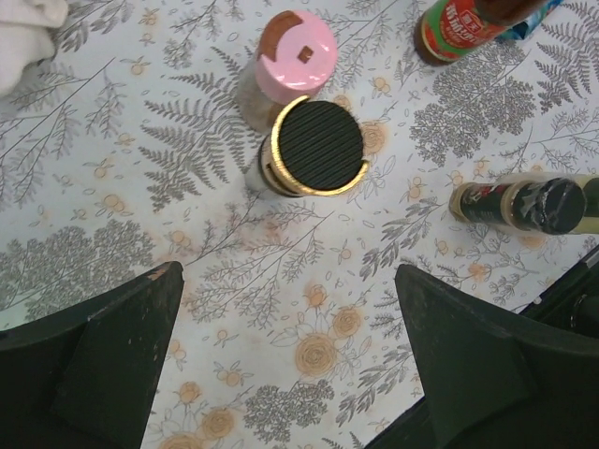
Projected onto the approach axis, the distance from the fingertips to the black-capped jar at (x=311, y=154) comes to 3.9 cm.
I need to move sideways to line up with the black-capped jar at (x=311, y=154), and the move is 0.9 cm to the right.
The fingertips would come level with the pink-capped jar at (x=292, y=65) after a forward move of 12.6 cm.
